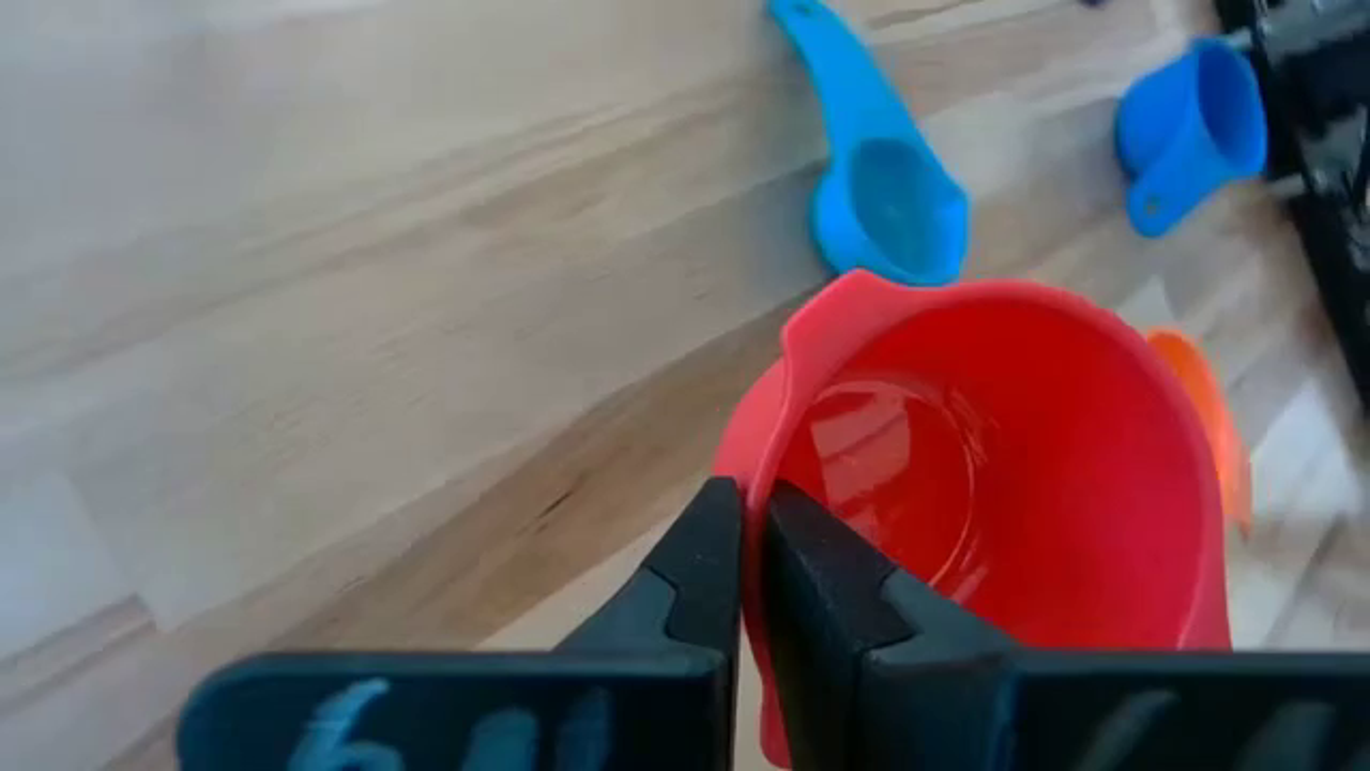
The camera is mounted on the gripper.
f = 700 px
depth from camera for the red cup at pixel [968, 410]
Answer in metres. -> 0.136 metres.
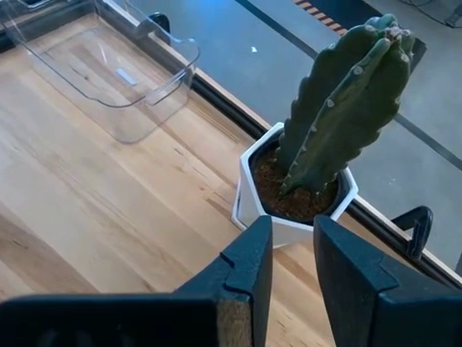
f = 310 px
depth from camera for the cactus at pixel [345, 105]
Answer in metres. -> 0.215 metres.
